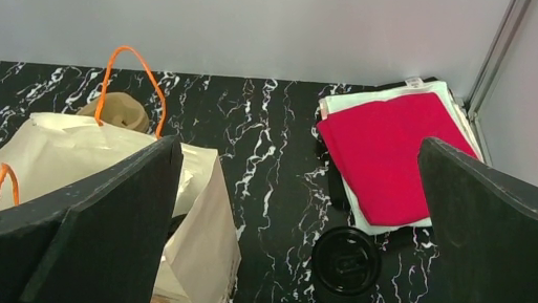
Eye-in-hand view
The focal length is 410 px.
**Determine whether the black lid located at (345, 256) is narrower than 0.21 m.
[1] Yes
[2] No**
1

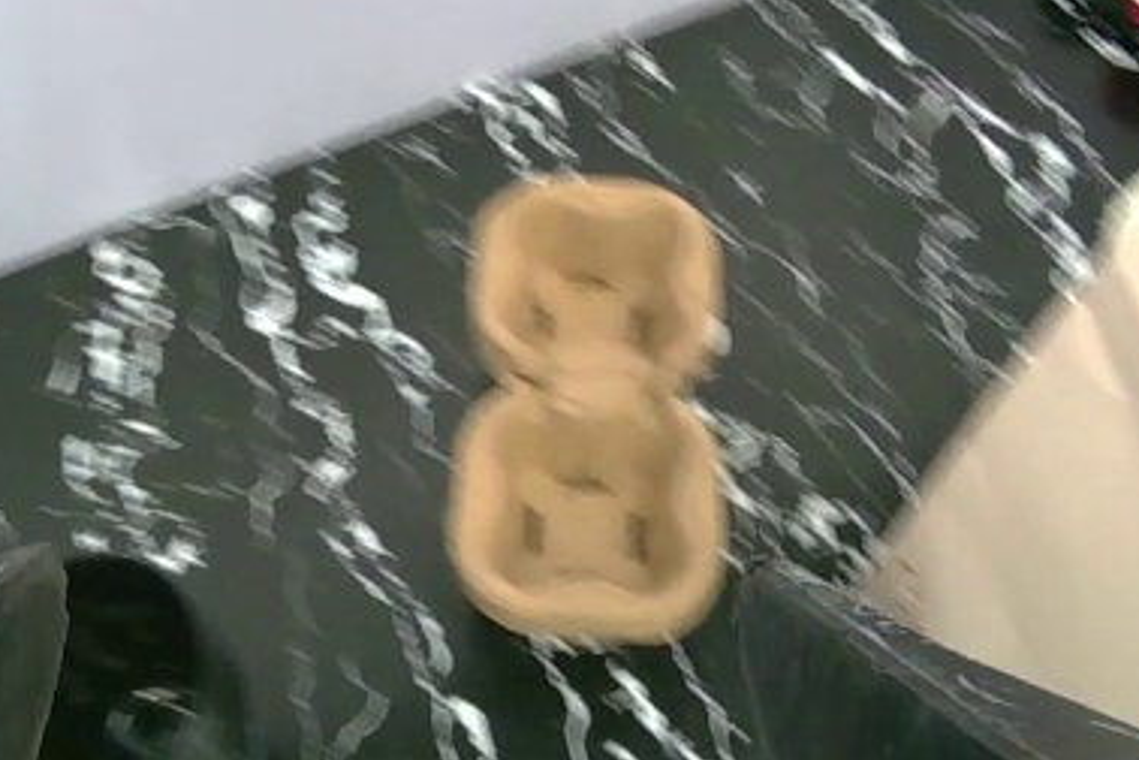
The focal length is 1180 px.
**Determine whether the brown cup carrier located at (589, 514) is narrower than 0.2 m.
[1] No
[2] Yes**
2

